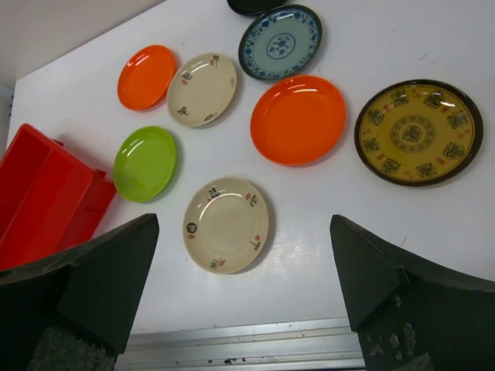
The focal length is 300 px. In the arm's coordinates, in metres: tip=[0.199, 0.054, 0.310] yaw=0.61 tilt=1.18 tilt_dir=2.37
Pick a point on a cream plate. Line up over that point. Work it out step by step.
Cream plate: pixel (226, 219)
Spot straight below the gripper: (342, 251)
Gap right in the image ≈ -0.177 m
Gap up in the image ≈ 0.053 m
Image right, in the arm's axes = (cos(yaw), sin(yaw)) = (cos(0.61), sin(0.61)) = (0.820, 0.573)
Image up, in the arm's axes = (-sin(yaw), cos(yaw)) = (-0.573, 0.820)
Move = gap right · image right + gap up · image up = -0.177 · (0.820, 0.573) + 0.053 · (-0.573, 0.820) = (-0.176, -0.058) m
New position = tip + move = (0.199, 0.054) + (-0.176, -0.058) = (0.023, -0.004) m
Distance to move = √((-0.176)² + (-0.058)²) = 0.185 m
Lined up before moving (within 0.02 m)? 0.185 ≥ 0.02, so no
